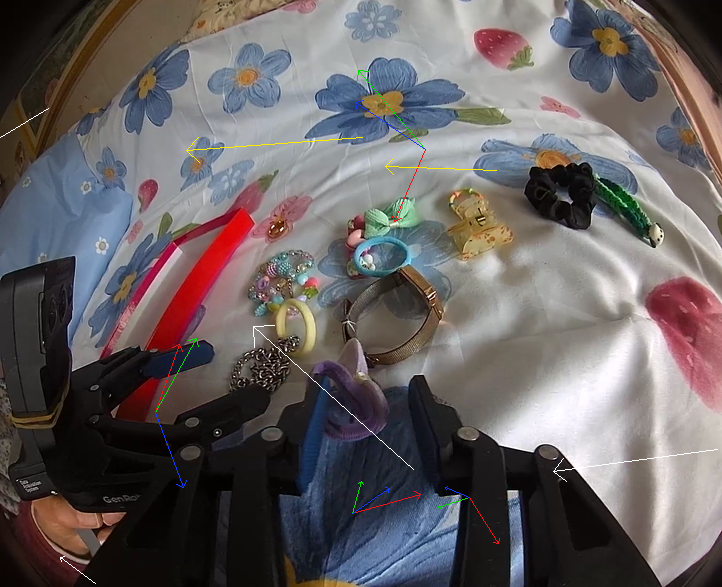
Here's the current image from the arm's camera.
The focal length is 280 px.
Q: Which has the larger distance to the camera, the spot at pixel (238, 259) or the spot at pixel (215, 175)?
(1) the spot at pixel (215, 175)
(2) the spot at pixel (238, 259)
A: (1) the spot at pixel (215, 175)
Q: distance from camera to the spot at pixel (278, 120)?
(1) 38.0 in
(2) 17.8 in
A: (2) 17.8 in
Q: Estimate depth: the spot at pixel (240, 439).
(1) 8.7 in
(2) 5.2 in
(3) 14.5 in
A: (2) 5.2 in
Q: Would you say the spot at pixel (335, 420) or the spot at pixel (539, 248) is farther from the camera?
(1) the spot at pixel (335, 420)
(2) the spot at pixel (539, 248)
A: (2) the spot at pixel (539, 248)
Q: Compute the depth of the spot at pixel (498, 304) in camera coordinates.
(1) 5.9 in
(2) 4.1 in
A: (1) 5.9 in
